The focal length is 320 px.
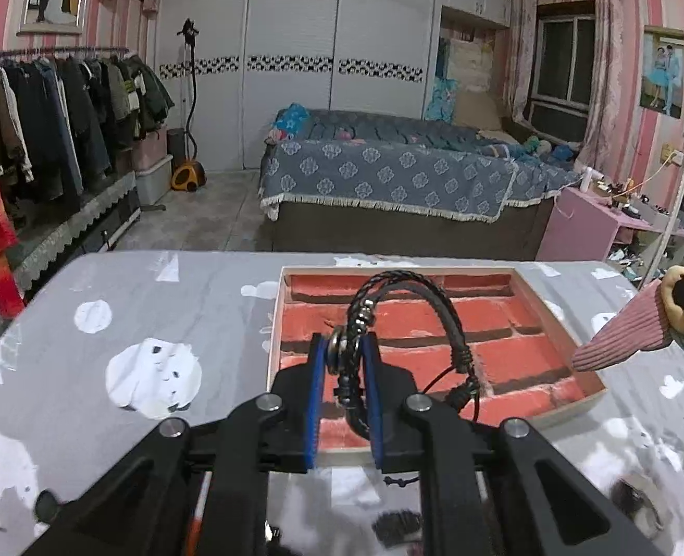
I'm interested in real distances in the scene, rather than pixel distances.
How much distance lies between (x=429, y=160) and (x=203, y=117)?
2597mm

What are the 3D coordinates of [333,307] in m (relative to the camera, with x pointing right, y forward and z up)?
(-0.010, 0.381, -0.035)

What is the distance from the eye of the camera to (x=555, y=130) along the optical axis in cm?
242.3

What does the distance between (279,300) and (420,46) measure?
348.0cm

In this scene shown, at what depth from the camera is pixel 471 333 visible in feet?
1.16

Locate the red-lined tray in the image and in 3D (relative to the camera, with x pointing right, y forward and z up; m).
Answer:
(519, 285), at (0.252, 0.406, -0.014)

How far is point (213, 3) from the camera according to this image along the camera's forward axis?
2.13m

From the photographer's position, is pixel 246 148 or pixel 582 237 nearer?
pixel 582 237

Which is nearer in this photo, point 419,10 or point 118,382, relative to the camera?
point 118,382

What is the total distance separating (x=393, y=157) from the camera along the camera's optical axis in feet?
4.55

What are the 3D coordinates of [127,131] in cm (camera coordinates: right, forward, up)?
(-138.1, 156.0, 91.7)

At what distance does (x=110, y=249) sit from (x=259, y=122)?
202.6 cm

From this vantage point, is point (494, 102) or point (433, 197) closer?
point (433, 197)

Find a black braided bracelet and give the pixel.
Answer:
(394, 312)

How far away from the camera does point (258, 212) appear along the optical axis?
2.38 meters

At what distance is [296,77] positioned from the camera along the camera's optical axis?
108.89 inches

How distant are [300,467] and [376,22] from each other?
11.753ft

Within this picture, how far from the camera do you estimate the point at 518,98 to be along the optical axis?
8.490 feet

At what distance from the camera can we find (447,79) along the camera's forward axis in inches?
114.60
